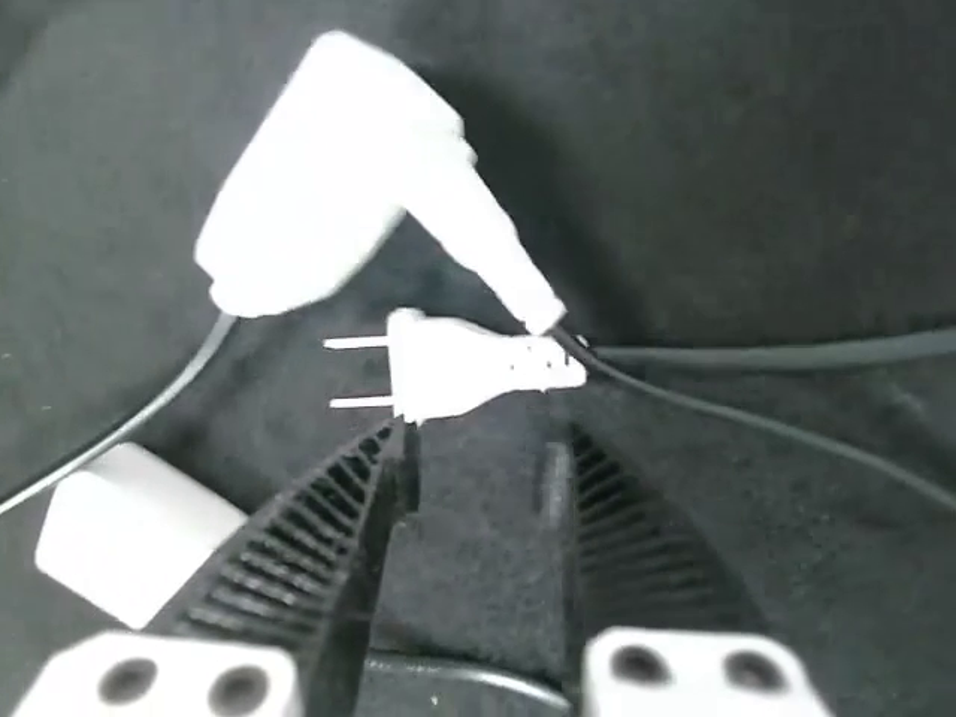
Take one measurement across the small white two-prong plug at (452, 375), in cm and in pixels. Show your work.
True span ≈ 2.1 cm
Edge pixels: (444, 417), (464, 319)
Span in the image = √((464 − 444)² + (417 − 319)²) = 100 px
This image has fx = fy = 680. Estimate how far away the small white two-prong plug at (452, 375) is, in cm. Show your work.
Distance = focal length × true span / span in the image = 680 × 2.1 / 100 = 14.3 cm
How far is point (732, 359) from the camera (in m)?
0.131
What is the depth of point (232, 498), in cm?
17.0
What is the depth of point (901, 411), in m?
0.126
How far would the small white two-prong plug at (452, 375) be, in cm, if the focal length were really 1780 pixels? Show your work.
Distance = focal length × true span / span in the image = 1780 × 2.1 / 100 = 37.4 cm
